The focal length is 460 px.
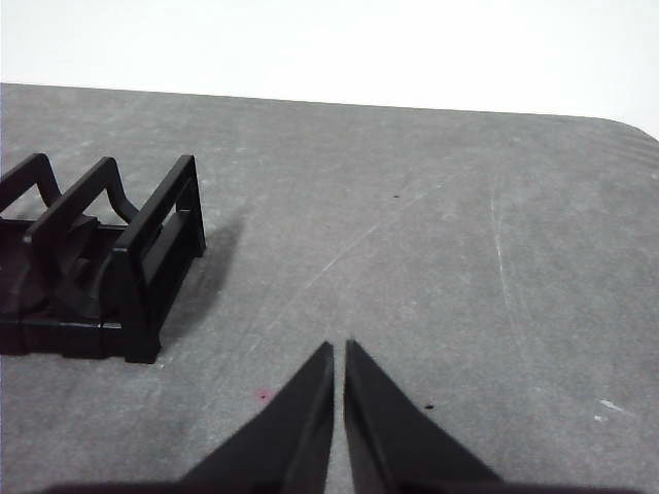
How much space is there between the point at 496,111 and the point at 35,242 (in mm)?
639

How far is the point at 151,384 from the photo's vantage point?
0.836ft

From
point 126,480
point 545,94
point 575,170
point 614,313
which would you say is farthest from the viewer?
point 545,94

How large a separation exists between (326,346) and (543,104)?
0.688 meters

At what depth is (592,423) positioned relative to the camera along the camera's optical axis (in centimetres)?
25.0

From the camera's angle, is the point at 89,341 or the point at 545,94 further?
the point at 545,94

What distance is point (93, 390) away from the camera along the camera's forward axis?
0.249m

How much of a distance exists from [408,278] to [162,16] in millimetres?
535

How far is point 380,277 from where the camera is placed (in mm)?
347

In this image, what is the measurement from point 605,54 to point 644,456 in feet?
1.945

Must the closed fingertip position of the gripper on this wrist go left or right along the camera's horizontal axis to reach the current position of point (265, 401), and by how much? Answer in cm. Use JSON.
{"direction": "left", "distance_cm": 4.0}

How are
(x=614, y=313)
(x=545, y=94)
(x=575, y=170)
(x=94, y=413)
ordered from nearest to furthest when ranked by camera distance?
(x=94, y=413) < (x=614, y=313) < (x=575, y=170) < (x=545, y=94)

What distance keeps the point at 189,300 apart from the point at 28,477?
0.132 meters

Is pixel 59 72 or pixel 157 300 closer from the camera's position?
pixel 157 300

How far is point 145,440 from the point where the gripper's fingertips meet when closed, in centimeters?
15.4

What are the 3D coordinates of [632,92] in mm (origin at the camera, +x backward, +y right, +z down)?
(-668, 423, -221)

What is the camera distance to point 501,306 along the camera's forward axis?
0.327 m

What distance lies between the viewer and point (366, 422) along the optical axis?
8.4 centimetres

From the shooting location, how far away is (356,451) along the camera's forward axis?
102mm

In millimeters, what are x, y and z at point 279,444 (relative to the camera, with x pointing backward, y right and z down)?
(-75, -9, 32)

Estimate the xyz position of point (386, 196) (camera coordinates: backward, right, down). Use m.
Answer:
(-0.457, 0.048, -0.049)

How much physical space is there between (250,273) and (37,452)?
0.541 feet

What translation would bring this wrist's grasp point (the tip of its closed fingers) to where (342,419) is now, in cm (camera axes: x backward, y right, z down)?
(-12.0, 0.1, 6.1)

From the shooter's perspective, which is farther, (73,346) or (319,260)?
(319,260)

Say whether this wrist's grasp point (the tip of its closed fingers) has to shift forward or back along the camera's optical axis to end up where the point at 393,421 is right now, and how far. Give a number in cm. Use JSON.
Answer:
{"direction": "back", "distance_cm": 4.2}

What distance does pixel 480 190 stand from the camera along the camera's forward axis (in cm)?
47.8

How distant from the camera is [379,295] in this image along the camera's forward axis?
0.328 metres
